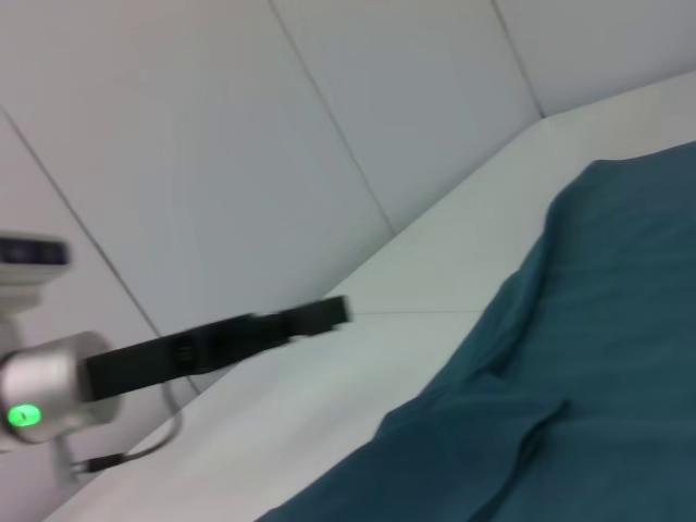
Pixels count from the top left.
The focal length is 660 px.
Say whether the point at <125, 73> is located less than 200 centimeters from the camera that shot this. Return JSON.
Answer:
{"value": true}
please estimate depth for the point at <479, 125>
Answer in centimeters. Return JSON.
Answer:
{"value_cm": 114.1}
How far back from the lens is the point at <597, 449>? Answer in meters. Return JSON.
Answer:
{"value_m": 0.369}
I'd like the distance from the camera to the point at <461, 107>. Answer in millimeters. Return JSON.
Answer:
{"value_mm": 1120}
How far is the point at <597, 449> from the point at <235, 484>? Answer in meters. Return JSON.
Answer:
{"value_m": 0.325}
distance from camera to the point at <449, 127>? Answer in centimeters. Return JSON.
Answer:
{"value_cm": 111.0}
